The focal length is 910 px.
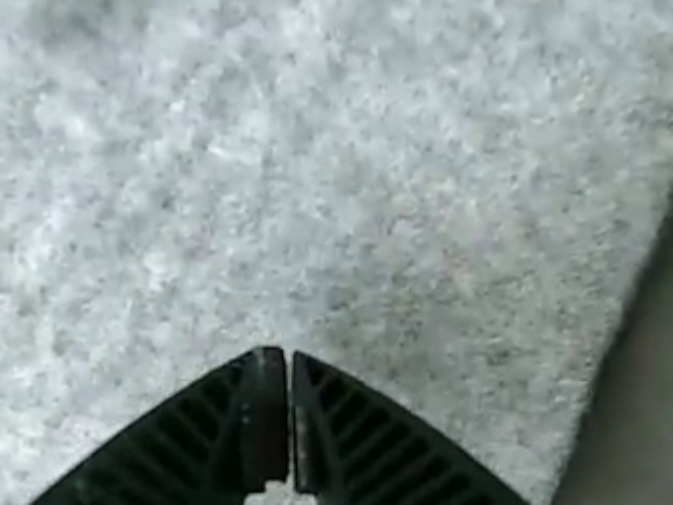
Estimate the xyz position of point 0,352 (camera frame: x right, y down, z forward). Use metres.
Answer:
(-0.059, 0.018, 0.160)

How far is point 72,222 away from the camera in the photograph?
153mm

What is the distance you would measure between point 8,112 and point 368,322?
7.0cm

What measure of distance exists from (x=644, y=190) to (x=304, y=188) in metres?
0.058

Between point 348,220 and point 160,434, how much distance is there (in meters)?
0.057

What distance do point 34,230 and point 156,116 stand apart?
29 mm

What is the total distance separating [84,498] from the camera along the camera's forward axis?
0.099 meters

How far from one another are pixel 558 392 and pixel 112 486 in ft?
0.305

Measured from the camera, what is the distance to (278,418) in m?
0.125

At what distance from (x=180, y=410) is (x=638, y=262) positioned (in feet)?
0.284

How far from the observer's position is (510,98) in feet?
0.492

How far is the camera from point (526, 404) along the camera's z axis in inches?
6.61

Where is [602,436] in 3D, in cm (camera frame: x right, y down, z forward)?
(4.8, 3.3, 16.7)

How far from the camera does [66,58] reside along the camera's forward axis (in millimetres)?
144

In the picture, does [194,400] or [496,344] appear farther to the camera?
[496,344]

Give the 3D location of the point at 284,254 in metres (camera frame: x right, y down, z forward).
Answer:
(-0.009, 0.000, 0.156)

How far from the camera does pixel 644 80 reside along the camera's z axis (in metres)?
0.150

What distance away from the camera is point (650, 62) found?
0.149 meters

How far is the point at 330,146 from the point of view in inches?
5.94
